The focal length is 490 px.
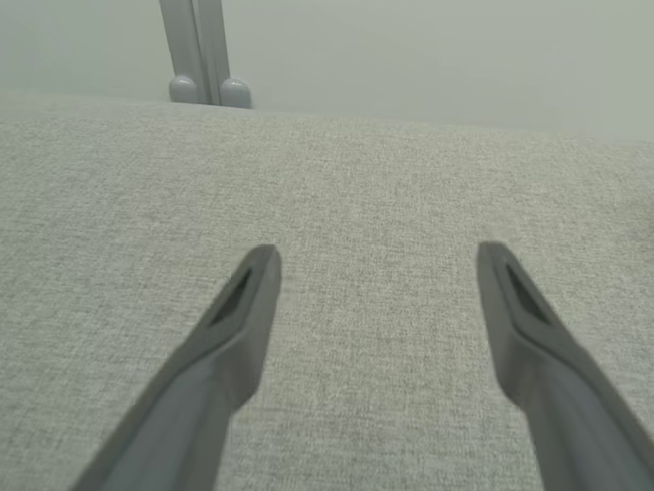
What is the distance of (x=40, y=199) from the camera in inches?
9.73

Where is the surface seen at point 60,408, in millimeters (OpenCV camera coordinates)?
(-85, 52, 165)

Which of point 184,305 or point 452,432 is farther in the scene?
point 184,305

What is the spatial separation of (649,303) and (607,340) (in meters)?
0.034

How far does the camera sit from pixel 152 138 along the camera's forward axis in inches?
11.99

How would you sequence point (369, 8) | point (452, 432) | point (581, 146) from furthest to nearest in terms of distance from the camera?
point (369, 8) → point (581, 146) → point (452, 432)

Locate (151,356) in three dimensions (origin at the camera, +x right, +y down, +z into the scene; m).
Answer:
(-0.061, 0.038, 0.179)

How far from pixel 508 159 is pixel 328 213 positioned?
132 millimetres

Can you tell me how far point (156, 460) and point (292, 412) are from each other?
0.104m

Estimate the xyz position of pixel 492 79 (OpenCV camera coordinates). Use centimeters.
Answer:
(21.3, -21.4, 61.7)

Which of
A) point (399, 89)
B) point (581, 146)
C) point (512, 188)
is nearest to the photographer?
point (512, 188)

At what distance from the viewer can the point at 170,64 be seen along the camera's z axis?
26.05 inches

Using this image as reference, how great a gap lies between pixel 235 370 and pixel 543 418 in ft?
0.161

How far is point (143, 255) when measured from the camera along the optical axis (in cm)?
21.7

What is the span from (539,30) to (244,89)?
1.260 ft

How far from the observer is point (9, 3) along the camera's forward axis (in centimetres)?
62.8

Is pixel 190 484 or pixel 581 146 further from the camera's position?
pixel 581 146

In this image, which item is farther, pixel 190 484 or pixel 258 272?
pixel 258 272

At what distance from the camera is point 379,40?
60.3 cm

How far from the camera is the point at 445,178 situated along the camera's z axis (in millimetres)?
273

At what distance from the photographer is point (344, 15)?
589 millimetres

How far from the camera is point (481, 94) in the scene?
0.632 metres

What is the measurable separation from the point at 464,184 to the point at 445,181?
0.011m
